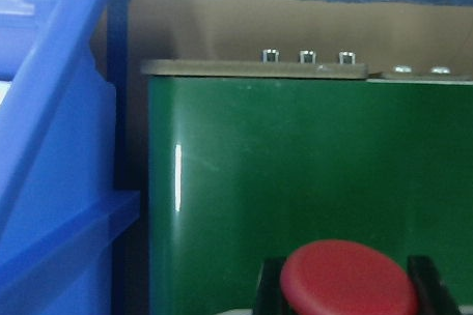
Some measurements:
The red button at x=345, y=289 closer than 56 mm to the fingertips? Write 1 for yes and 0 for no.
1
